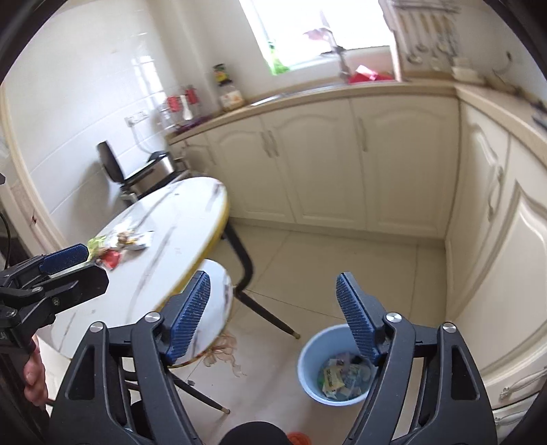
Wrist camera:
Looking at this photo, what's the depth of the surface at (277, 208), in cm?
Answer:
Depth: 118.6 centimetres.
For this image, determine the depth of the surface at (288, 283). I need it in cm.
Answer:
It's roughly 98.4 centimetres from the lens.
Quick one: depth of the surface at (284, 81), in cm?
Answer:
115.9 centimetres.
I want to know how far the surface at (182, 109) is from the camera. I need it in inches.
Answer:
The depth is 46.7 inches.
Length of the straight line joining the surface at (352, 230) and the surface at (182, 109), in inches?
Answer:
About 51.0 inches.
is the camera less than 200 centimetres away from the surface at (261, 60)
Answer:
yes
